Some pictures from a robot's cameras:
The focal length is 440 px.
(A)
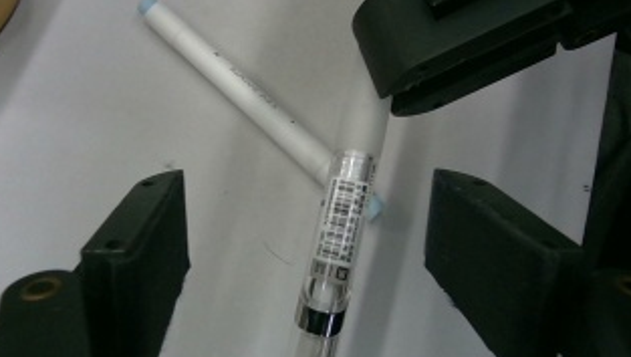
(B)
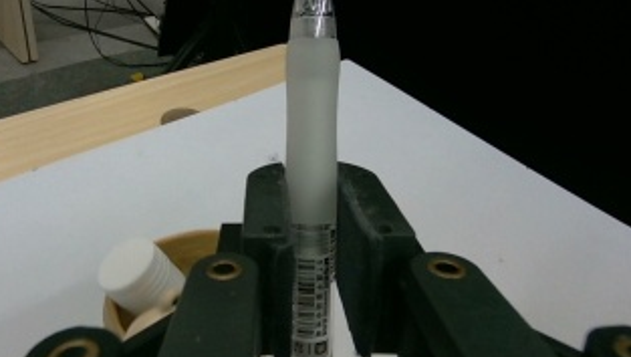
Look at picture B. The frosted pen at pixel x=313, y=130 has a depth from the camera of 8.0 cm.
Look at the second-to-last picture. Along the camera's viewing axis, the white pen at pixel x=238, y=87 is 18.8 cm out.
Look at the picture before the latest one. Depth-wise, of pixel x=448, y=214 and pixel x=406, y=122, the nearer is pixel x=448, y=214.
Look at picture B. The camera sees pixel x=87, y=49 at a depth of 167.7 cm.
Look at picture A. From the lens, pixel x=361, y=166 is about 10.5 cm away.
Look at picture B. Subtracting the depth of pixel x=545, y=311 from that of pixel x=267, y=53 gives 24.1 cm.
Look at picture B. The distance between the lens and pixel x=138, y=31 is 186.8 cm.
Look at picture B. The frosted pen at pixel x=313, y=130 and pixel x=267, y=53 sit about 53.1 cm from each other.
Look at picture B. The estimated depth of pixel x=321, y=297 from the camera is 8.7 cm.
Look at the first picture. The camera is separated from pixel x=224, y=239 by 18.2 cm.
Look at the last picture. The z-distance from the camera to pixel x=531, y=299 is 34.7 cm.
